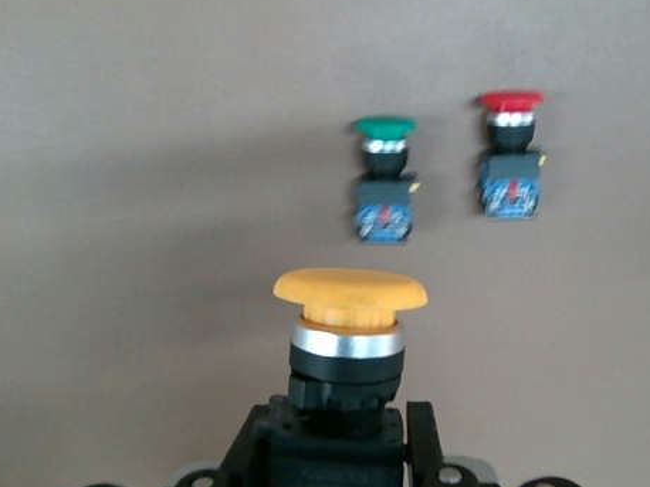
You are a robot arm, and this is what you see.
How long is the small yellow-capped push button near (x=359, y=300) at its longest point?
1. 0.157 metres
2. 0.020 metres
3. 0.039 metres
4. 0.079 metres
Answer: 3.
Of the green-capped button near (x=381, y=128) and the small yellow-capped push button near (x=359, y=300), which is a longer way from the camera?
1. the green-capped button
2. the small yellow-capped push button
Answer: 1.
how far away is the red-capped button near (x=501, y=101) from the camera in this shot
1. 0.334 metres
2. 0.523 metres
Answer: 1.
